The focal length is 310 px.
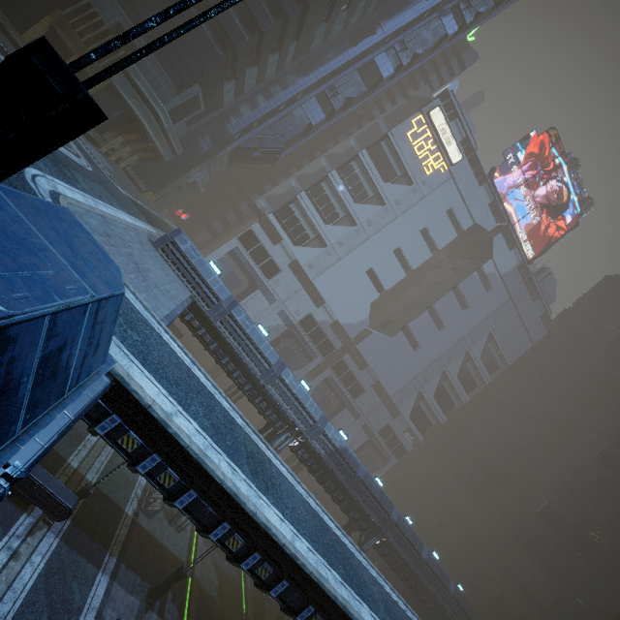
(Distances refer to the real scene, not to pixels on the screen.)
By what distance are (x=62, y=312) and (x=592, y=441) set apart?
70.6m

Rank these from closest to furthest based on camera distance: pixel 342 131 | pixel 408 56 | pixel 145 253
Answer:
pixel 145 253 < pixel 408 56 < pixel 342 131

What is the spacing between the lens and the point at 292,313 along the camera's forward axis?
4916cm

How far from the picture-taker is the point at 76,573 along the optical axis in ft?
50.7

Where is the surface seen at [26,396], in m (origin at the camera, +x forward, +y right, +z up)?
(2.12, -1.94, -0.59)

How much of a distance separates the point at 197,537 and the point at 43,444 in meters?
28.5

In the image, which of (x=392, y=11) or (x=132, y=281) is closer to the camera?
(x=132, y=281)

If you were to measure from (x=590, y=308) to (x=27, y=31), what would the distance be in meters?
96.4

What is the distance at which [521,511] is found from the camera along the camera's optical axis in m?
47.8

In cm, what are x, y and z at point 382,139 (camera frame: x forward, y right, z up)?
(5094, 1186, 2810)

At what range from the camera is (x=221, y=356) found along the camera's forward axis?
2242cm

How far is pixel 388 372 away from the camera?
55.2 metres

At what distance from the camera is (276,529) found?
8047 millimetres

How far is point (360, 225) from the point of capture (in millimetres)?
50031

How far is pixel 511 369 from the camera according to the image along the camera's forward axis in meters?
66.4

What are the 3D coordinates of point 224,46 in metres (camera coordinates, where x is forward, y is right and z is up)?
(27.47, -7.60, 23.31)

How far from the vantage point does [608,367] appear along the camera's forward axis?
58.4 metres

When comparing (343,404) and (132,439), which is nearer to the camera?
(132,439)

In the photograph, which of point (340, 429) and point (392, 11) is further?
point (392, 11)

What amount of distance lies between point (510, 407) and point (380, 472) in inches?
1178

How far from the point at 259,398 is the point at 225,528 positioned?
50.9ft

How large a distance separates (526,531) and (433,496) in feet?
55.5

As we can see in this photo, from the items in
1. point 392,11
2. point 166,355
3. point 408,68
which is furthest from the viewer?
point 408,68
